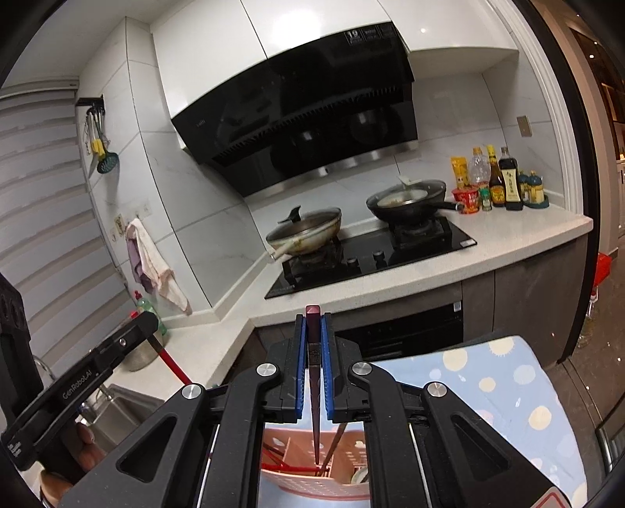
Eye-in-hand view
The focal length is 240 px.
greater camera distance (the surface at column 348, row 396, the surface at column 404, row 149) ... The surface at column 404, row 149
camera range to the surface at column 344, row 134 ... 89.6 cm
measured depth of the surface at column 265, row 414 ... 6.6 cm
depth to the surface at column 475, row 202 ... 85.6 cm
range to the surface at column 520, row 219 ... 65.9 cm
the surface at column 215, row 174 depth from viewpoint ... 100.5 cm
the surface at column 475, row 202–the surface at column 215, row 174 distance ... 116.9 cm
